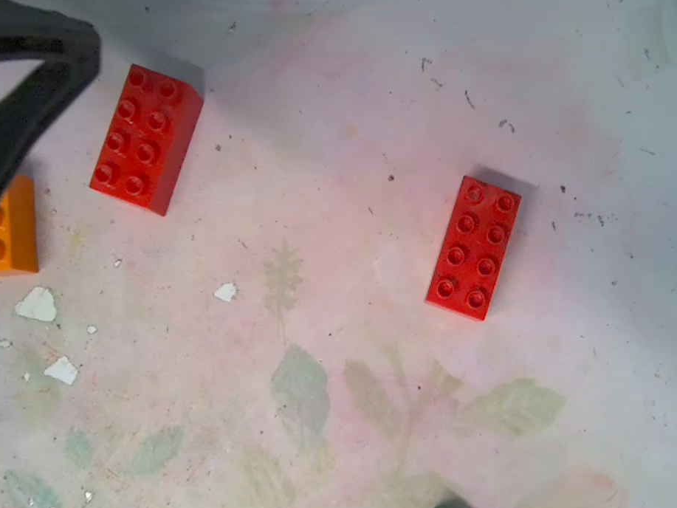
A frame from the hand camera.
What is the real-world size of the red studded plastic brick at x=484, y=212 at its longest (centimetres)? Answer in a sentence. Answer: It comes to about 6.3 cm.
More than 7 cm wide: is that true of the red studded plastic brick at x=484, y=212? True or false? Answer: False.
